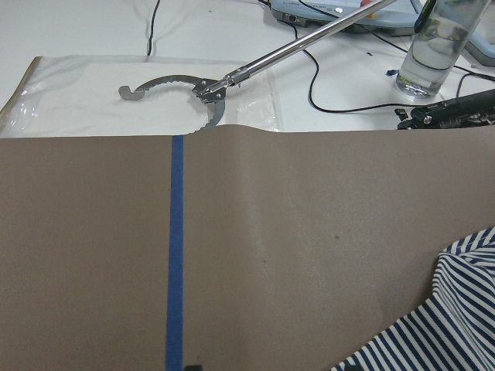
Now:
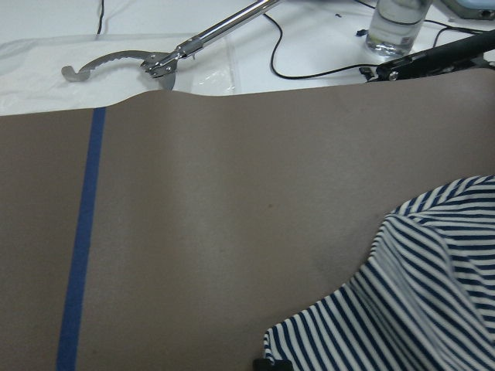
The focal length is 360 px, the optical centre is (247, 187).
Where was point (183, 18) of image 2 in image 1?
[227, 46]
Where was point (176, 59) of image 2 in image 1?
[225, 87]
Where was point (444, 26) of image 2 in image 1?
[467, 72]
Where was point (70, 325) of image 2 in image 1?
[173, 332]
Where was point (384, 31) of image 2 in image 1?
[415, 75]
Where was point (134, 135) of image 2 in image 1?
[212, 164]
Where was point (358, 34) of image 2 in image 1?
[388, 73]
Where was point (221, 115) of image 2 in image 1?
[287, 150]
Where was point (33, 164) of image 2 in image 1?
[124, 184]
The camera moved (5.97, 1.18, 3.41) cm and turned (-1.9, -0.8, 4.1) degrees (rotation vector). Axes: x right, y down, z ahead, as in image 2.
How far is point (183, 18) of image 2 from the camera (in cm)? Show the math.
Match in image 1: (227, 46)
Lens distortion: small
With the camera's turn undone = (227, 46) rotated by (1.9, 0.8, -4.1) degrees = (221, 34)
Disparity in x = 221 - 183 = 38 px
Pixels from centre = 221 - 247 = -26 px
Depth = (focal length × move right - pixels from centre × move ahead) / disparity = (360 × 5.97 - (-26) × 3.41) / 38 = (2149.2 - (-88.66)) / 38 = 2237.86 / 38 = 58.9 cm
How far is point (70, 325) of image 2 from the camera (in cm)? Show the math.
Match in image 1: (173, 332)
Lens distortion: small
With the camera's turn undone = (173, 332) rotated by (1.9, 0.8, -4.1) degrees = (189, 323)
Disparity in x = 189 - 70 = 119 px
Pixels from centre = 189 - 247 = -58 px
Depth = (focal length × move right - pixels from centre × move ahead) / disparity = (360 × 5.97 - (-58) × 3.41) / 119 = (2149.2 - (-197.78)) / 119 = 2346.98 / 119 = 19.7 cm
